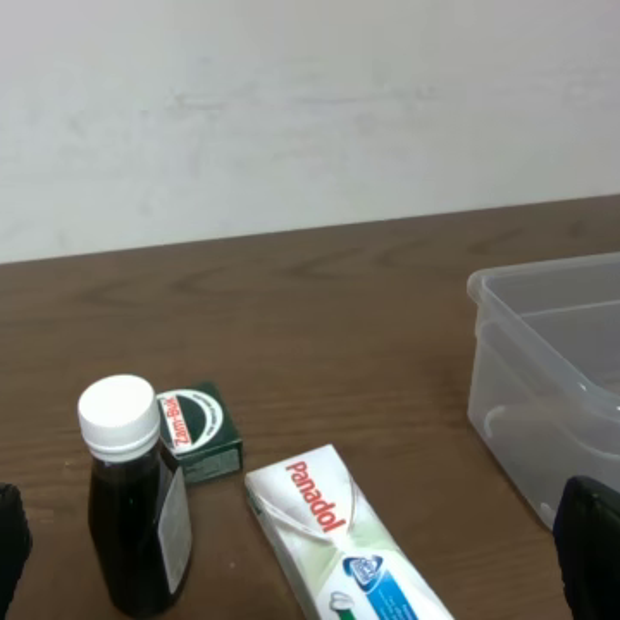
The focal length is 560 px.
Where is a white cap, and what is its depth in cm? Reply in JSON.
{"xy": [119, 407], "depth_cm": 20.7}
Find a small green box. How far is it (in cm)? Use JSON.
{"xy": [202, 440], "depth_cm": 31.3}
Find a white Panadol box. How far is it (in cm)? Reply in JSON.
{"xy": [355, 582], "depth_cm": 23.0}
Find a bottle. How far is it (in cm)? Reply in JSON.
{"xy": [138, 515], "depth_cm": 21.9}
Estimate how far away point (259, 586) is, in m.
0.263
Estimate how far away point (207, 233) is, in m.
0.616
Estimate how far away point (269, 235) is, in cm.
63.4
